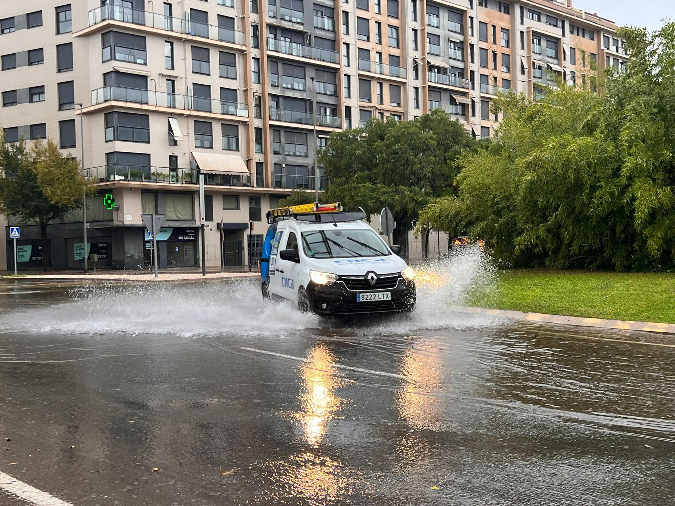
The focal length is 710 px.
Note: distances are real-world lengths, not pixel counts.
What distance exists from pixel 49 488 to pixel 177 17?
51.5 m

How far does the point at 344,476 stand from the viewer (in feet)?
13.9

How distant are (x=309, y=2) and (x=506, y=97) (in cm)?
3430

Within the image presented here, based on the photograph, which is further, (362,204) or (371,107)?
(371,107)

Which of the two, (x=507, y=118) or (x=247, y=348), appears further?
(x=507, y=118)

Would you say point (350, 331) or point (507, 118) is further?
point (507, 118)

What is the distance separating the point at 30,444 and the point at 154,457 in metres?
1.05

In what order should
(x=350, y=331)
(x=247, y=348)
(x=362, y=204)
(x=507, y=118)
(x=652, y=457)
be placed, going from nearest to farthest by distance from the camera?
1. (x=652, y=457)
2. (x=247, y=348)
3. (x=350, y=331)
4. (x=507, y=118)
5. (x=362, y=204)

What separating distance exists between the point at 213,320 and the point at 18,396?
6117 millimetres

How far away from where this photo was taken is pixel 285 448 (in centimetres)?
482

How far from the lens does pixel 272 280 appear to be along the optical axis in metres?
14.3

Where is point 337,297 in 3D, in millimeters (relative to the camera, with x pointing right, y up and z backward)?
(-3, -709, -11297)

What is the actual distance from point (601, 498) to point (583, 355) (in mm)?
5389

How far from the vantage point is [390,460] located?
14.9ft

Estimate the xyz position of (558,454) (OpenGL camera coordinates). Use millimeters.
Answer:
(1442, -1321, -4625)

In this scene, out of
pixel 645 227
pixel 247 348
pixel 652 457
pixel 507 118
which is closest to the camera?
pixel 652 457

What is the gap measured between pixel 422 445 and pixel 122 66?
4775 centimetres

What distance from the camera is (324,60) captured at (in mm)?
59125

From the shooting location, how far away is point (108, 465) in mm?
4488

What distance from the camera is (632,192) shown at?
1839 cm

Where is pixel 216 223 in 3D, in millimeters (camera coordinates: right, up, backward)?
(-9205, 2266, -53656)

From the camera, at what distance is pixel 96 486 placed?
4105 mm

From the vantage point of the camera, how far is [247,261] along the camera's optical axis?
55.2 meters
